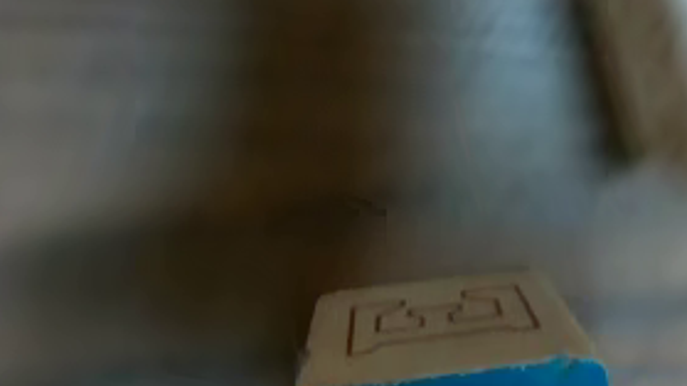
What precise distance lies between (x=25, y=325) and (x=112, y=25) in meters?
0.040

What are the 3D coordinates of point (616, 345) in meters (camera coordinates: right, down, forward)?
(0.037, 0.021, 0.105)

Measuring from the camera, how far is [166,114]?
101mm

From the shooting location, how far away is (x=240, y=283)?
105 millimetres

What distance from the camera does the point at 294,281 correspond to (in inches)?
4.12

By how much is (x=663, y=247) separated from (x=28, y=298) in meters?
0.082

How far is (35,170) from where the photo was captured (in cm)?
10.3

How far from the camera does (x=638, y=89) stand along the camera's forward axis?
0.087 meters

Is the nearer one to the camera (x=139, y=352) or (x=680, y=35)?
(x=680, y=35)

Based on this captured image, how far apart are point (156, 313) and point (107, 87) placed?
2.9 centimetres

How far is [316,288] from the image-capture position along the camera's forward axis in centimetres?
10.5

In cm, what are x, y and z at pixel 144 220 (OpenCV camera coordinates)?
(-2.4, 0.3, 10.4)

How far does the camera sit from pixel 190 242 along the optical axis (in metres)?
0.104

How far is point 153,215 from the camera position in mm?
104

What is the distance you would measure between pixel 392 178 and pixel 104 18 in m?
0.039

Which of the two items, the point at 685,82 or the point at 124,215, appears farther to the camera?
the point at 124,215

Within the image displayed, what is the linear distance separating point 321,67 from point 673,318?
57mm

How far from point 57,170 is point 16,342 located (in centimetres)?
2.3

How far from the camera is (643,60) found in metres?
0.082

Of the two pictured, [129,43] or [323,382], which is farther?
[129,43]

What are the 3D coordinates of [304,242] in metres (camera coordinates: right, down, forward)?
(-0.005, 0.006, 0.104)
